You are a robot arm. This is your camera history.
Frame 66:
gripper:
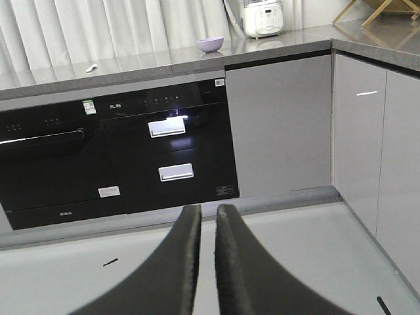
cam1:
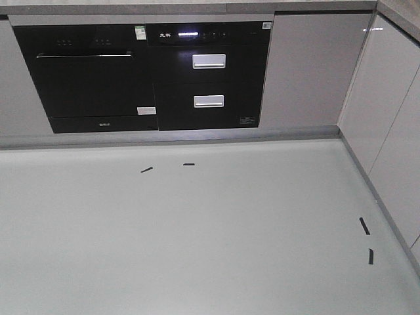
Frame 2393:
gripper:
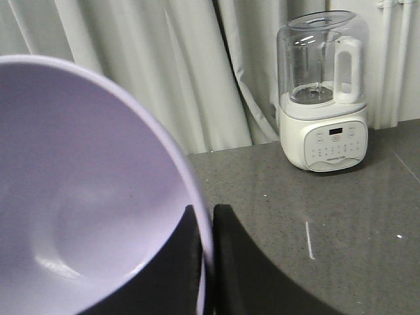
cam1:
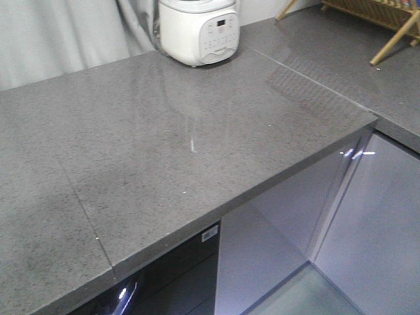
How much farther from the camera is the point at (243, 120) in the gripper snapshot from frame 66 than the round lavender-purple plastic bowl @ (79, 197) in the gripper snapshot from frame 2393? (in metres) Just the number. 1.32
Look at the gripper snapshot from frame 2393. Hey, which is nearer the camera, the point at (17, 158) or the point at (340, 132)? point at (17, 158)
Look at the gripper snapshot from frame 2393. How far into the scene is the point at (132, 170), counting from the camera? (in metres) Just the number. 0.15
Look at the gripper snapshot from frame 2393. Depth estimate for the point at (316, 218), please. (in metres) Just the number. 0.71
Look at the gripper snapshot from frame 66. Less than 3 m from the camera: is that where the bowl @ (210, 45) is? yes
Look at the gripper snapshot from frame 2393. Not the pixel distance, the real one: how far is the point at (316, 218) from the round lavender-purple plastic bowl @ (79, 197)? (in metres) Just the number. 0.64
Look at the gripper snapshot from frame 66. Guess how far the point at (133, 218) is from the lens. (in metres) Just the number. 1.70
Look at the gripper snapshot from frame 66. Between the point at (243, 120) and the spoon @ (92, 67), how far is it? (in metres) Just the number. 0.77
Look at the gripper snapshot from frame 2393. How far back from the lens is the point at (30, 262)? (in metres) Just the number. 0.16
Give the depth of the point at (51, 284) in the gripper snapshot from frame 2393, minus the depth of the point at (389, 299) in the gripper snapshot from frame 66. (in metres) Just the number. -0.96
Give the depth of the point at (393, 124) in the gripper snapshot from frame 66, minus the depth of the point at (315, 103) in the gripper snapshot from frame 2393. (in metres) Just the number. 0.23
